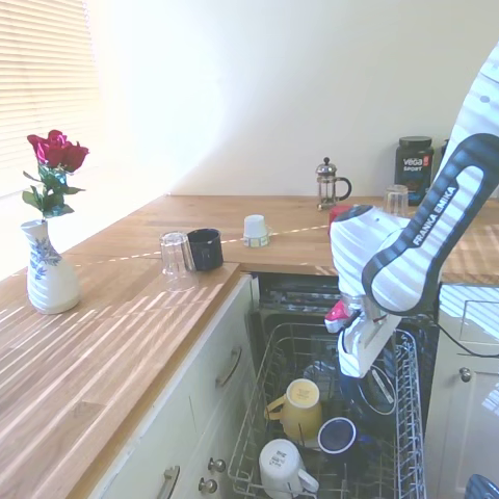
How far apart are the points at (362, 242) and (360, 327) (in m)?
0.141
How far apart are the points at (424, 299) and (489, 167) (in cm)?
17.9
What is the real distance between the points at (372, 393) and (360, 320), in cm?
14.4
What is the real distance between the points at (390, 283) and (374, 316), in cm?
15.6
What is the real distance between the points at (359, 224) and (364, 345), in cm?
20.3
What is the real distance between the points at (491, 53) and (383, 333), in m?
0.453
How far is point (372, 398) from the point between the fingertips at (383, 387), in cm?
5.1
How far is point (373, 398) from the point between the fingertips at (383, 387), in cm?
5.1
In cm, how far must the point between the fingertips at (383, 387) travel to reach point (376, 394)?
5.4
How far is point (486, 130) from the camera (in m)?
0.466
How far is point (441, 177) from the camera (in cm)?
48.5
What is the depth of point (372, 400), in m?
0.736
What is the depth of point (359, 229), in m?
0.631
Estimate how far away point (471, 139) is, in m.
0.468
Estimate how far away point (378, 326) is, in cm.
71.6
